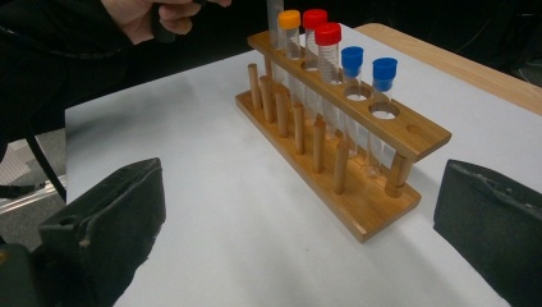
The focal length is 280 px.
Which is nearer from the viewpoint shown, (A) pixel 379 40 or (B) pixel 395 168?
(B) pixel 395 168

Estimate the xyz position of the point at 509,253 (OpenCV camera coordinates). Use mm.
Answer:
(54, 23, 62)

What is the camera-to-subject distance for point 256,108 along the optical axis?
1.118 feet

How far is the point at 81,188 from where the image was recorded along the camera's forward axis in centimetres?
29.9

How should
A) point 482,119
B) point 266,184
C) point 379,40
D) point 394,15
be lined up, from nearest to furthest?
point 266,184
point 482,119
point 379,40
point 394,15

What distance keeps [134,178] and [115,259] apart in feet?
0.066

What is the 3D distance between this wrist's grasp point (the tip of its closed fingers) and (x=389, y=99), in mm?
133

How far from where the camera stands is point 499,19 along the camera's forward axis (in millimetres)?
1178

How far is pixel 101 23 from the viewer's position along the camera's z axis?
267 millimetres

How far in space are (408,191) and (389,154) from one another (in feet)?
0.204

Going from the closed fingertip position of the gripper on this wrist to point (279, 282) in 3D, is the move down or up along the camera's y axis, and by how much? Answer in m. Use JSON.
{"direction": "down", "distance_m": 0.092}

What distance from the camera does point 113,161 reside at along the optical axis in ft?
1.062

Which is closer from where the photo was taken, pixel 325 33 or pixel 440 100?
pixel 325 33

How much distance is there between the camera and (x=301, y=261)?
22.1 centimetres

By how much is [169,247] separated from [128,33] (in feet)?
0.730

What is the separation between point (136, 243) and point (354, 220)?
189 millimetres

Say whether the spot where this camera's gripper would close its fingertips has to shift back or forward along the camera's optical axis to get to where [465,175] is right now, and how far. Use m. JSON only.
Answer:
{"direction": "back", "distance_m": 0.040}

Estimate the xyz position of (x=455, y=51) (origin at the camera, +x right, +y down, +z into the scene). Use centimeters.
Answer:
(87.3, -47.7, 130.1)

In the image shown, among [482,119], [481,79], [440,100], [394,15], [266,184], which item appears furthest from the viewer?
[394,15]

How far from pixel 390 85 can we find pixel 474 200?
144 mm

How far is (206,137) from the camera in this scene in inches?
13.37

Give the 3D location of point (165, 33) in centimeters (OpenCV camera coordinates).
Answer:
(-11.6, -13.1, 30.5)

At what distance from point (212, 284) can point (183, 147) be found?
169 mm

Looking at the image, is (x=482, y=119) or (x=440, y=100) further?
(x=440, y=100)

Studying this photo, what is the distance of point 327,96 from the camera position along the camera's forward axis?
9.43 inches

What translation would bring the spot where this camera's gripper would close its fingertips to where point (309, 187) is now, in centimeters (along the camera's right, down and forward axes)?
(3.0, 2.7, 16.0)

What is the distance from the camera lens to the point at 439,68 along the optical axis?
1.442 feet
